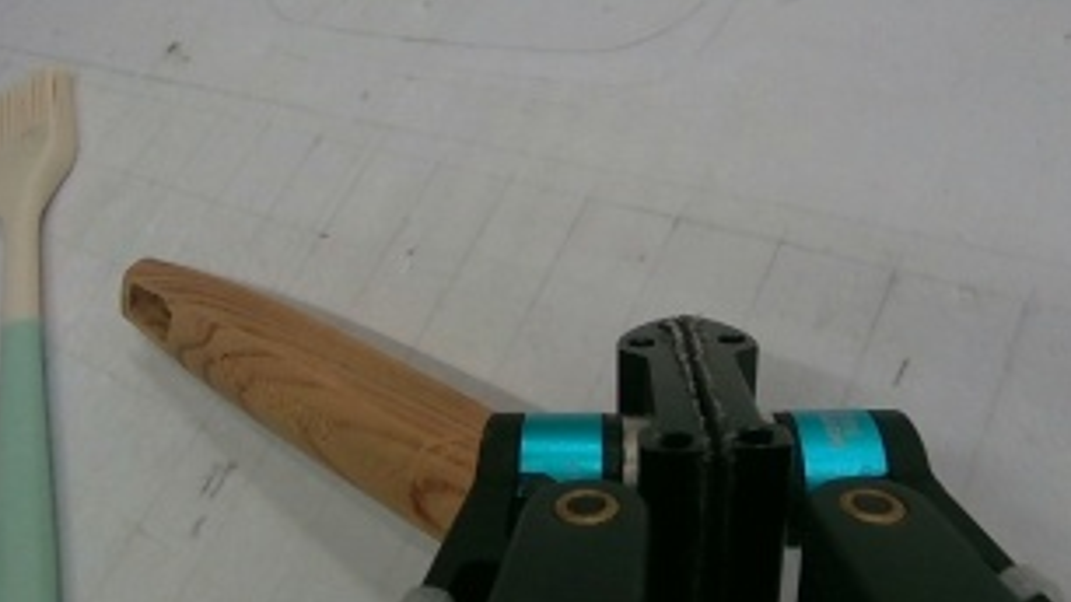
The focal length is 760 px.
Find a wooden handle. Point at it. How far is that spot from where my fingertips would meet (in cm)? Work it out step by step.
Where the fingertips would meet: pixel (663, 399), depth ~ 11.2 cm
Wooden handle: pixel (295, 372), depth ~ 13.7 cm
Ahead = object depth - fingertip depth = 13.7 - 11.2 = 2.5 cm
Right of the fingertips ~ -6.4 cm
Down from the fingertips ~ -0.3 cm
Distance = sqrt(ahead**2 + right**2 + down**2) = sqrt(2.5**2 + (-6.4)**2 + (-0.3)**2) = 6.9 cm
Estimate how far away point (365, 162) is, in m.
0.173
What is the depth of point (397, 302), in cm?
15.2
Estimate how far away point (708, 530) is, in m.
0.078
